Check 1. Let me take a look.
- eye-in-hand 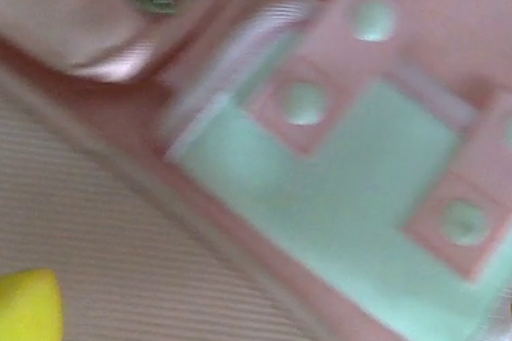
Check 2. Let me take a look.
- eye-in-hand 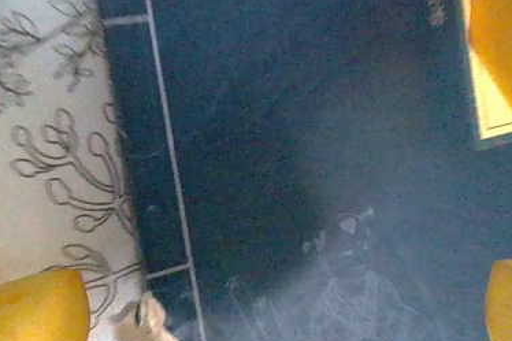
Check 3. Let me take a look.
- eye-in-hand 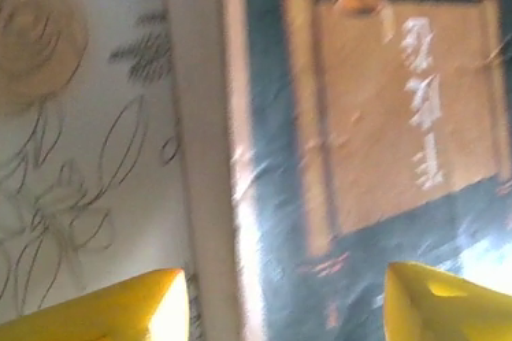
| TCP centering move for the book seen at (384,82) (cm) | right 2.6; up 1.3 |
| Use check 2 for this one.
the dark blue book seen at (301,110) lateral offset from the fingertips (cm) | right 0.3 |
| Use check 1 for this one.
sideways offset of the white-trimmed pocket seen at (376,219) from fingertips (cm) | right 2.7 |
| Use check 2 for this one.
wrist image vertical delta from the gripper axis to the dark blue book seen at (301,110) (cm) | up 1.9 |
